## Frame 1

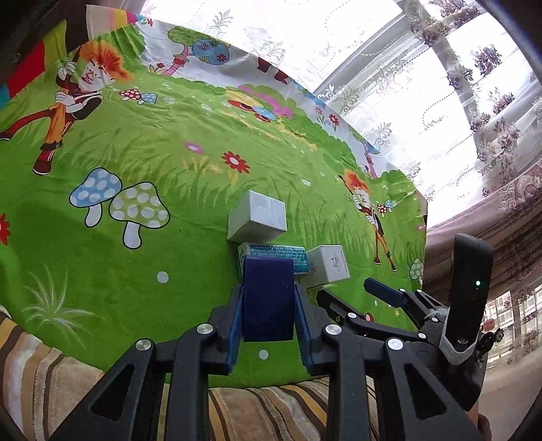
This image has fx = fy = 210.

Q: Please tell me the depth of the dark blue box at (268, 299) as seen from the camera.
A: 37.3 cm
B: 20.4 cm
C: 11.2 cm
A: C
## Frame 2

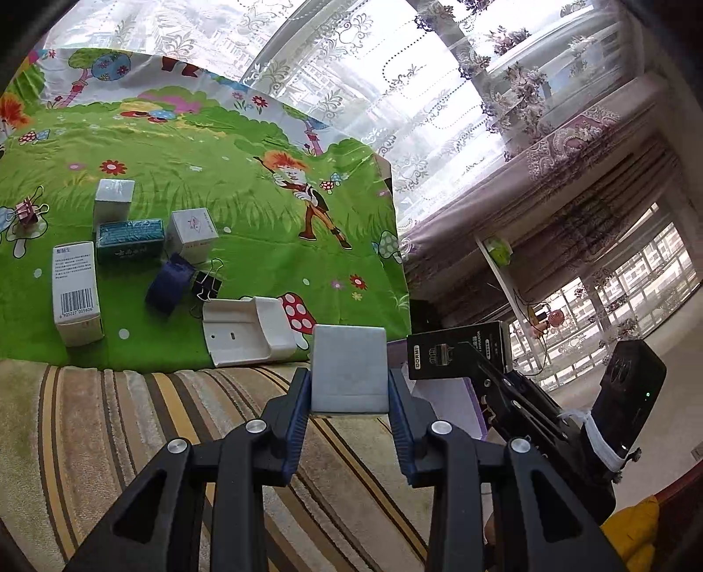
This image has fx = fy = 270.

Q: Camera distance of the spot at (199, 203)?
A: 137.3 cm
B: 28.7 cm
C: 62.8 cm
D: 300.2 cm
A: B
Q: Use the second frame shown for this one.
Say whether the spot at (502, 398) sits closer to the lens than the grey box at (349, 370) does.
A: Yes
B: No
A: B
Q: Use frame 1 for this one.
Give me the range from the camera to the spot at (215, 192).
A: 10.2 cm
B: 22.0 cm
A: B
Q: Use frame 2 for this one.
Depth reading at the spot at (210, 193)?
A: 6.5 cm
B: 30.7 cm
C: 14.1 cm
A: B
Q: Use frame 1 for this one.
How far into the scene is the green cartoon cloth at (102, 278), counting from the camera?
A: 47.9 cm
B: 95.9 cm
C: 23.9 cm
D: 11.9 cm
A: D
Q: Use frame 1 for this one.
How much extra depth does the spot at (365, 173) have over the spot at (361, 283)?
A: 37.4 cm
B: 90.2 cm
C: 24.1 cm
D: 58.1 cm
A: C
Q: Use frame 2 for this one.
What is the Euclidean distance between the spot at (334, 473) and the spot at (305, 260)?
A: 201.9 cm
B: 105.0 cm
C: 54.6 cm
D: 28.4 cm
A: D
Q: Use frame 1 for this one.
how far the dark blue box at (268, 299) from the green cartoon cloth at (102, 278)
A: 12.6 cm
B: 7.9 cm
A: A
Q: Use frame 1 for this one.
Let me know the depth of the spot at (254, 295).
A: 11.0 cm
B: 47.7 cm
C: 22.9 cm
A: A
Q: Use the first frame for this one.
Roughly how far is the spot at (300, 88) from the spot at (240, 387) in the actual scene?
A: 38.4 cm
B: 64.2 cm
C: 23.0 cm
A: B
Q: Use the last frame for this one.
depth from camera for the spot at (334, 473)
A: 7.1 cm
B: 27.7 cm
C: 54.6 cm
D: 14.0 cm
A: D
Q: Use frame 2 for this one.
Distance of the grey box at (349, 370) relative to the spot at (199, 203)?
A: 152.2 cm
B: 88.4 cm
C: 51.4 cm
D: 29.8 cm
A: D
